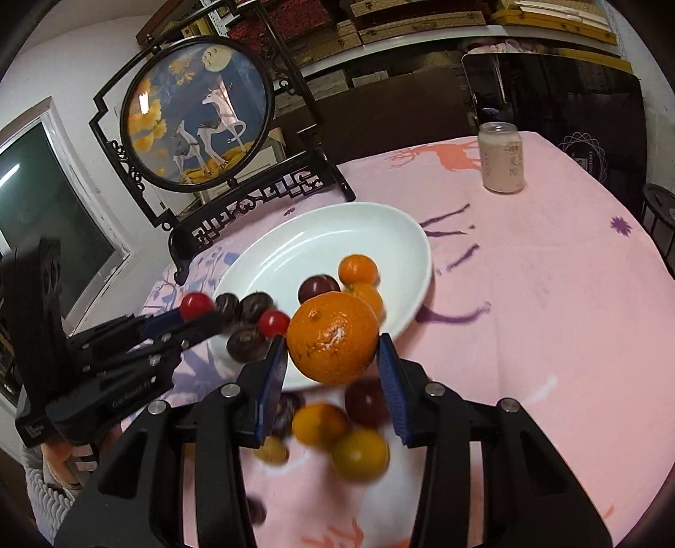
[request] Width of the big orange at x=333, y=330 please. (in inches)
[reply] 1.6 inches.
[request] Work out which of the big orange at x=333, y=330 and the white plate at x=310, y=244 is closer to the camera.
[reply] The big orange.
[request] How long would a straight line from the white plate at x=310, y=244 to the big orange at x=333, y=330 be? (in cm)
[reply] 25.4 centimetres.
